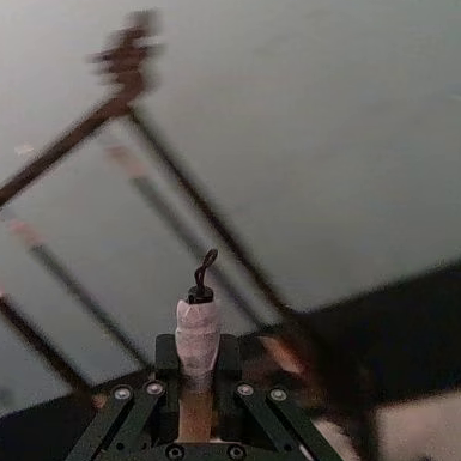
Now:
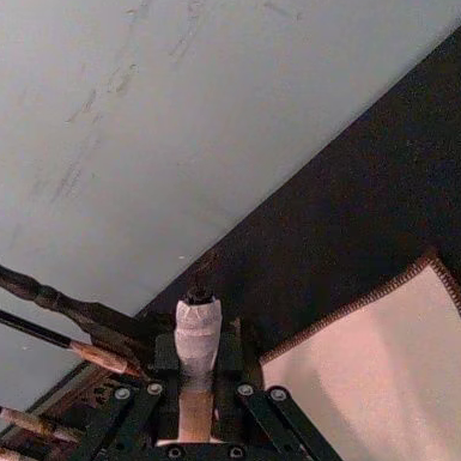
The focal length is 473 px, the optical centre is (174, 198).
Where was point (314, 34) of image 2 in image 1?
out of view
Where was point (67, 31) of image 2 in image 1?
[311, 103]
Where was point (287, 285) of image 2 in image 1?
[414, 357]
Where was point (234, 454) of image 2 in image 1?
on the gripper
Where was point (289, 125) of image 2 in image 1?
[442, 232]
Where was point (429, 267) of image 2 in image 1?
out of view
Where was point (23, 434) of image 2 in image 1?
hidden
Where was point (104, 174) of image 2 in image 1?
[272, 216]
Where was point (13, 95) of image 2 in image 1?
[240, 132]
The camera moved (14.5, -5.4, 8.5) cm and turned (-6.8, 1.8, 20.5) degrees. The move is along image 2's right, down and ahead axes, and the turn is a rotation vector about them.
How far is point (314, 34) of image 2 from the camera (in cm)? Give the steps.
Same point in image 1: out of view, so can't triangulate
Depth by eye ~ 33.8 cm
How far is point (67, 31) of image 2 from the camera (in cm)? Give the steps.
Same point in image 1: (311, 103)
Lens distortion: small
With the camera's turn undone = (311, 103) rotated by (6.8, -1.8, -20.5) degrees = (247, 4)
Shift in x = 247 - 67 = 180 px
Pixels from centre = 247 - 174 = 73 px
Depth = (focal length * move right - pixels from centre * move ahead) / shift = (473 * 14.5 - 73 * 8.5) / 180 = (6858.5 - 620.5) / 180 = 6238 / 180 = 34.7 cm
